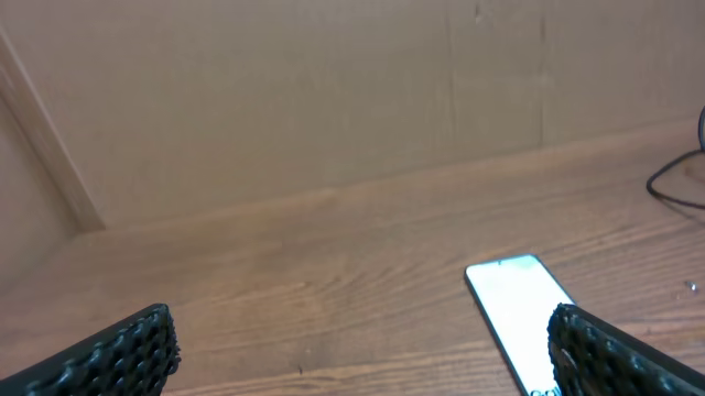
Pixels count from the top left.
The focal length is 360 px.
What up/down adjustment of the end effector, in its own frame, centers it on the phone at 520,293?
Shift 15.0 centimeters down.
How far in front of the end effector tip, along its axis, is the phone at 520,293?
It's 18.5 centimeters.
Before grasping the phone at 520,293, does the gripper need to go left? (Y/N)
N.
